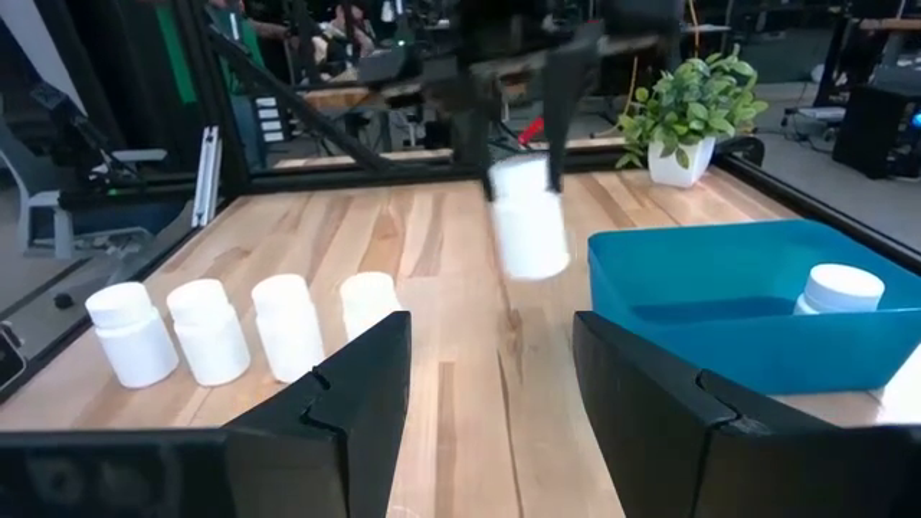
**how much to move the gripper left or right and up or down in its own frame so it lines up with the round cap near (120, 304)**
You'd move 0.247 meters to the left and 0.090 meters down.

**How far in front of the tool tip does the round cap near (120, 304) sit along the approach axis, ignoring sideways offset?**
0.194 meters ahead.

